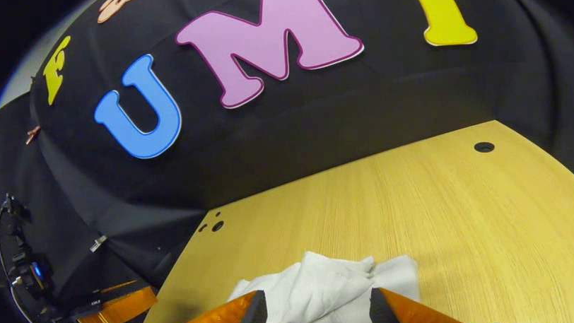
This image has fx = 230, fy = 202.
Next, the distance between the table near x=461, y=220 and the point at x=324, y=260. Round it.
Between the table near x=461, y=220 and the point at x=324, y=260, the distance is 27 centimeters.
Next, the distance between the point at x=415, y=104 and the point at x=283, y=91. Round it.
Between the point at x=415, y=104 and the point at x=283, y=91, the distance is 36 centimeters.
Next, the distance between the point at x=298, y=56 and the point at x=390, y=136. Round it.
Between the point at x=298, y=56 and the point at x=390, y=136, the distance is 37 centimeters.
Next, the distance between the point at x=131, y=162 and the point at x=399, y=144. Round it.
Between the point at x=131, y=162 and the point at x=399, y=144, the distance is 94 centimeters.
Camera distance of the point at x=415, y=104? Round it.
The depth at the point at x=415, y=104 is 55 centimeters.
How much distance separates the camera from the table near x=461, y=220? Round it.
In camera coordinates, the table near x=461, y=220 has a depth of 31 centimeters.
